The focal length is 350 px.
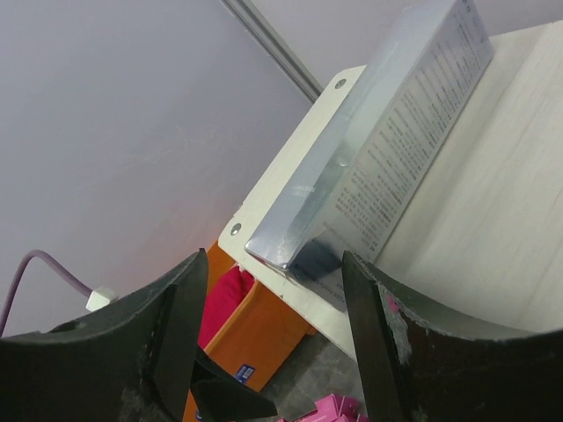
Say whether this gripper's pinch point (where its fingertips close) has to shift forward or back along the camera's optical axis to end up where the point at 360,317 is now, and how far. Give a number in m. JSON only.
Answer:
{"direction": "back", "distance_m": 0.030}

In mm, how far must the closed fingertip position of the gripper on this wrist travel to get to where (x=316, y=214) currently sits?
26

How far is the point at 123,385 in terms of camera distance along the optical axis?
68 mm

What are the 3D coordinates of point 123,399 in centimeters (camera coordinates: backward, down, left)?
(-6.8, 3.8, 3.1)

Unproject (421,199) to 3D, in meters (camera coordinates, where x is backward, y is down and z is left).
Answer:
(-0.172, -0.006, -0.071)

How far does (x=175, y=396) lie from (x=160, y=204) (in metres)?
0.632

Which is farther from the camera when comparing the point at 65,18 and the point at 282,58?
the point at 282,58

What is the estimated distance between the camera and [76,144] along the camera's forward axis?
599 millimetres

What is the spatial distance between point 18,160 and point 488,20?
69.0 cm

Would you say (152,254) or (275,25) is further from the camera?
(152,254)

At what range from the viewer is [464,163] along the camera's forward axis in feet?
0.544

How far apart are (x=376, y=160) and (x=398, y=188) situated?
2.2 cm

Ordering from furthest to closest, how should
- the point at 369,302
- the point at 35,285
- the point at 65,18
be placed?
the point at 35,285 > the point at 65,18 > the point at 369,302

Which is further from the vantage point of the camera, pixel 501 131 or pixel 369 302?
pixel 501 131

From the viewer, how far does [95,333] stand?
0.215ft

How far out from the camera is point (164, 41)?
0.601 metres

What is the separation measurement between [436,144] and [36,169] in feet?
2.122

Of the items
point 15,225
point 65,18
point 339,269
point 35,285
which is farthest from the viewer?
point 35,285

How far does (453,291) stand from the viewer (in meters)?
0.135

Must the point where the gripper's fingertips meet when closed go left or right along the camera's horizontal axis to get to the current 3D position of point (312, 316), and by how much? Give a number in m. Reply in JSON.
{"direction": "right", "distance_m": 0.019}

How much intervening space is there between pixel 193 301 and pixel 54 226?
2.083 ft

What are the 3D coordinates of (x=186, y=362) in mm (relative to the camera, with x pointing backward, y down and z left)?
(-112, 49, 31)

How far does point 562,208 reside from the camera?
125mm

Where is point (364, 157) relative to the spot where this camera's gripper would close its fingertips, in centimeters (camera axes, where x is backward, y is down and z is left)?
(-0.4, -4.5, -3.9)

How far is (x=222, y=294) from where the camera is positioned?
2.248 feet

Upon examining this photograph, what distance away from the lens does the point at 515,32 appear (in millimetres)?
191

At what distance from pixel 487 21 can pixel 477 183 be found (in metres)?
0.259
